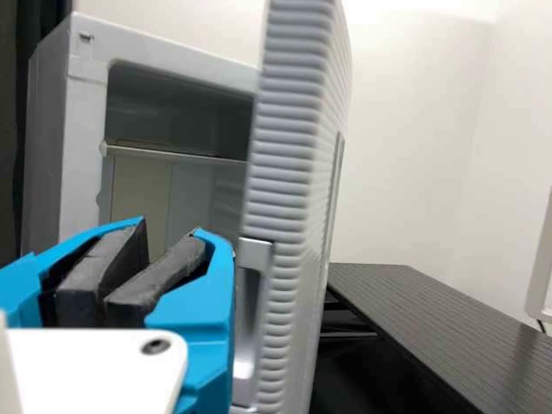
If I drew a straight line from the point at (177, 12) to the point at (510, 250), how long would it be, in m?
~1.055 m.

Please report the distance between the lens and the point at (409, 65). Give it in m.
~1.122 m.

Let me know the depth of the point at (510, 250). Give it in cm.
~109.3 cm.

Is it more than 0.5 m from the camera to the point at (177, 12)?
Yes.

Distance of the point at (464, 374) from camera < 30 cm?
No.

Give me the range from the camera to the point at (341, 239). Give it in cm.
~113.7 cm.

